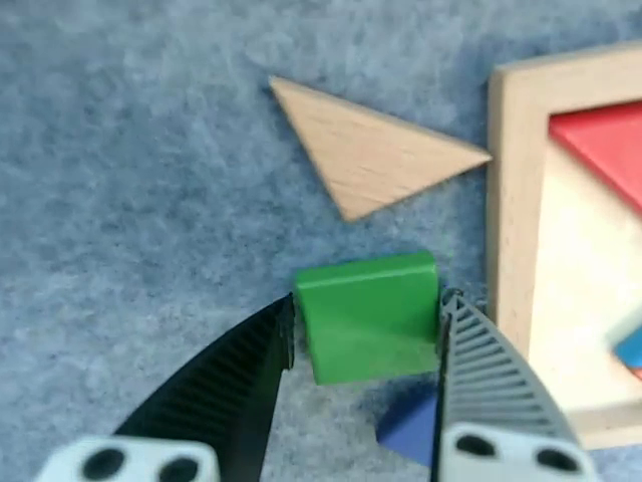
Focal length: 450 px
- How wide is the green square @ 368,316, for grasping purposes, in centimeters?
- About 3.4 centimeters
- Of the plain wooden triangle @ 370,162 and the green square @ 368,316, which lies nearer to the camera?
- The plain wooden triangle
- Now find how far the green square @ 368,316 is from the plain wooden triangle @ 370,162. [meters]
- About 0.042 meters
